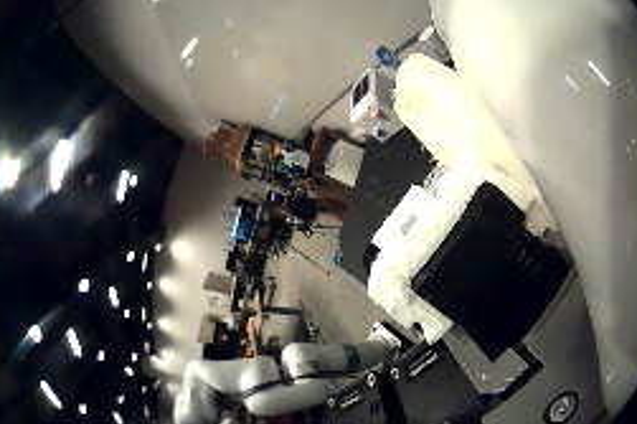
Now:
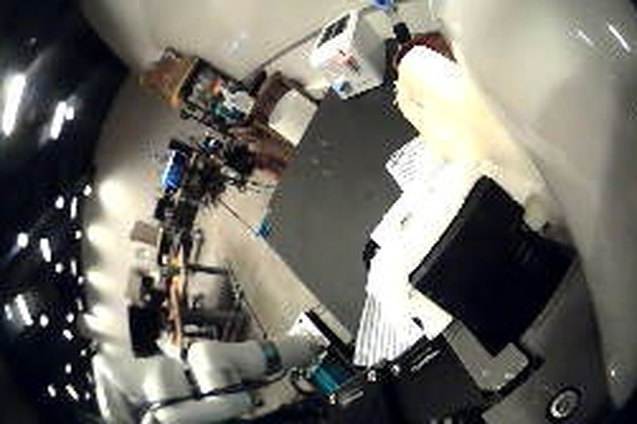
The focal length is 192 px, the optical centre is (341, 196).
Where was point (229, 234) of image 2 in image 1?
[300, 278]
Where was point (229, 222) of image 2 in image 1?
[299, 265]
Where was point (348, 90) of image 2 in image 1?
[385, 134]
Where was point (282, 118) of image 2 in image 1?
[336, 165]
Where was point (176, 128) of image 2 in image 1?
[241, 188]
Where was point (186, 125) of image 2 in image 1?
[250, 185]
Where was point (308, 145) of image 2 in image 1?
[362, 185]
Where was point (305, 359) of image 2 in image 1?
[380, 360]
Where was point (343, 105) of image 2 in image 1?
[384, 146]
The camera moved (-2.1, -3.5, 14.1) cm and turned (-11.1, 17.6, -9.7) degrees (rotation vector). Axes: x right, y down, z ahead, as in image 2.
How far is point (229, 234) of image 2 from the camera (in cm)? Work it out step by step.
Match in image 1: (300, 278)
Lens distortion: too large to triangulate
Depth ≈ 268.7 cm
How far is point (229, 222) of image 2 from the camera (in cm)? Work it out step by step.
Match in image 1: (299, 265)
Lens distortion: too large to triangulate
Depth ≈ 284.2 cm
